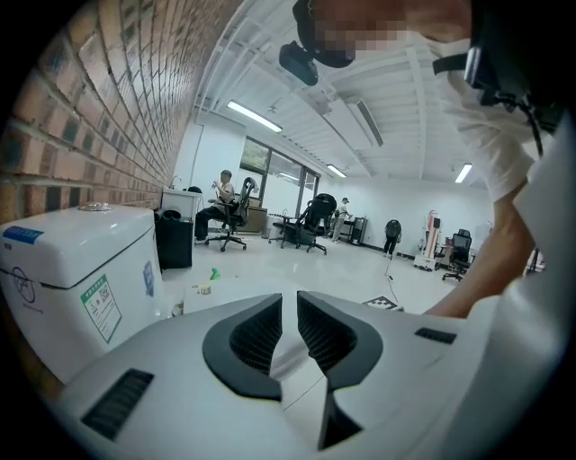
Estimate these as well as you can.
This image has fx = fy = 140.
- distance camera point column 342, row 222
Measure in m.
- Approximately 4.65 meters.
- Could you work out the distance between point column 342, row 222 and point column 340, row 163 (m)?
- approx 2.15 meters
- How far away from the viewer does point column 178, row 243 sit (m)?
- 1.11 meters or so.
